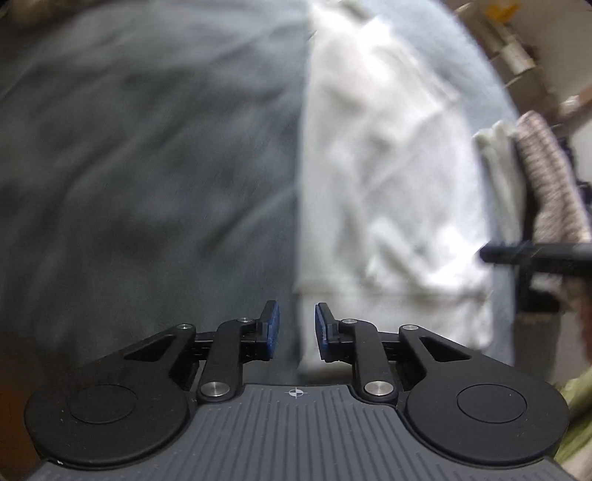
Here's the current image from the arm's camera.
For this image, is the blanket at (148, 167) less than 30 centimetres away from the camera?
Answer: Yes
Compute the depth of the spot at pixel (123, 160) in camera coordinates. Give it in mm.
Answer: Close to 180 millimetres.
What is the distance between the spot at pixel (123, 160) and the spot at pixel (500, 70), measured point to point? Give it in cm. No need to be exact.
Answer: 201 centimetres
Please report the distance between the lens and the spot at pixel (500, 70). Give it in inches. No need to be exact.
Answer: Looks like 45 inches.
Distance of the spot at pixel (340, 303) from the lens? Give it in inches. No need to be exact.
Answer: Depth: 8 inches.
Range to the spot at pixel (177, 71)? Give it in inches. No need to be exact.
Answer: Around 9 inches.
